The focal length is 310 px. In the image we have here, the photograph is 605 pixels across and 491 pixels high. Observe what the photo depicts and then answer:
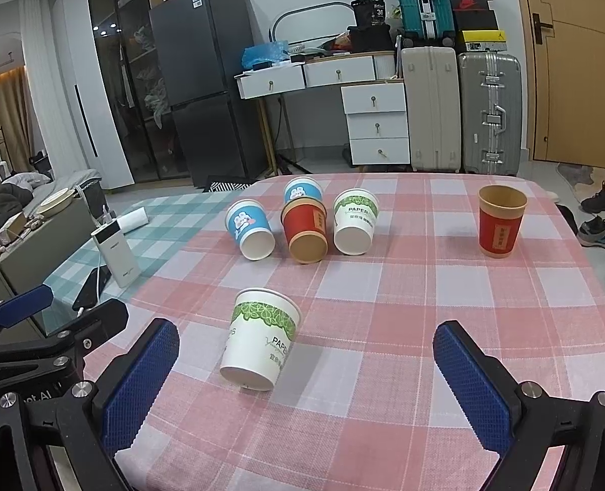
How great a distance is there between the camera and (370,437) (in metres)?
0.222

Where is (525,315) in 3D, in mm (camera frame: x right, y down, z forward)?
(257, 83, 282)

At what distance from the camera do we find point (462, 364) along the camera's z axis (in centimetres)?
8.4

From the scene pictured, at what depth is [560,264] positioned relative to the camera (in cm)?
32.7

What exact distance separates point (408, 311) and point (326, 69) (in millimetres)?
1596

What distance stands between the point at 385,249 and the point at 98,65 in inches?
117.44

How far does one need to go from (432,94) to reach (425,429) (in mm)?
1641

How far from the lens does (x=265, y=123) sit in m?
2.082

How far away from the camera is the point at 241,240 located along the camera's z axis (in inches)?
17.93

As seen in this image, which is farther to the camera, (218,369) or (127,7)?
(127,7)

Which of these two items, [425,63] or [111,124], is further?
[111,124]

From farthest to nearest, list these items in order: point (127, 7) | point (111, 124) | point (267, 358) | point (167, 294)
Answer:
1. point (111, 124)
2. point (127, 7)
3. point (167, 294)
4. point (267, 358)

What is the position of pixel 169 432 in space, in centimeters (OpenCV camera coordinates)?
(-13.3, 18.8, 24.7)

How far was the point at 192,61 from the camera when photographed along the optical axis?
1.692m

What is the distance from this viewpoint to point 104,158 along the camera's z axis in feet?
8.408

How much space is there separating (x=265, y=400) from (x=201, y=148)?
2.098 m

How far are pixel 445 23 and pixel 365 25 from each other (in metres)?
0.451

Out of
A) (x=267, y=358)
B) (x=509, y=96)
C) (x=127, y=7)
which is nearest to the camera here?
(x=267, y=358)

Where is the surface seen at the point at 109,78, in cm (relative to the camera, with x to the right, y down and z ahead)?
(-172.8, -147.8, 206.3)

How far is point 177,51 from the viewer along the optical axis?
5.478 feet

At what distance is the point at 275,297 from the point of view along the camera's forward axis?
302mm

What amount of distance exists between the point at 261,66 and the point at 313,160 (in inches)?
33.17
